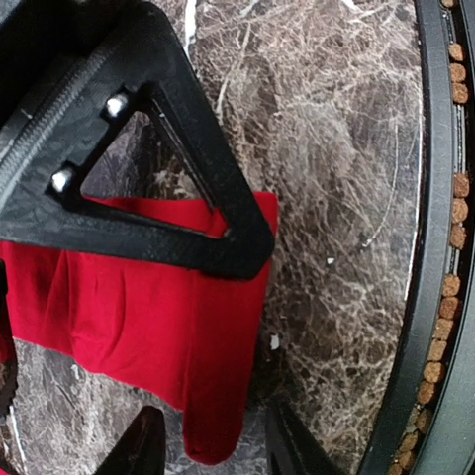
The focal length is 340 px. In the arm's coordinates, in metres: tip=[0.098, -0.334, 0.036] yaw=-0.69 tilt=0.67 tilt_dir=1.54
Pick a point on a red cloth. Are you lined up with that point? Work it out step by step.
Red cloth: pixel (168, 331)
Spot straight below the gripper: (235, 397)
Gap right in the image ~ -0.031 m
Gap up in the image ~ 0.020 m
Image right, in the arm's axes = (cos(yaw), sin(yaw)) = (cos(-0.69), sin(-0.69)) = (0.771, -0.637)
Image up, in the arm's axes = (-sin(yaw), cos(yaw)) = (0.637, 0.771)
Move = gap right * image right + gap up * image up = -0.031 * (0.771, -0.637) + 0.020 * (0.637, 0.771) = (-0.011, 0.035) m
New position = tip + move = (0.098, -0.334) + (-0.011, 0.035) = (0.087, -0.299) m
Distance to move = sqrt((-0.011)**2 + 0.035**2) = 0.037 m
Lined up (within 0.02 m)? 0.037 >= 0.02, so no
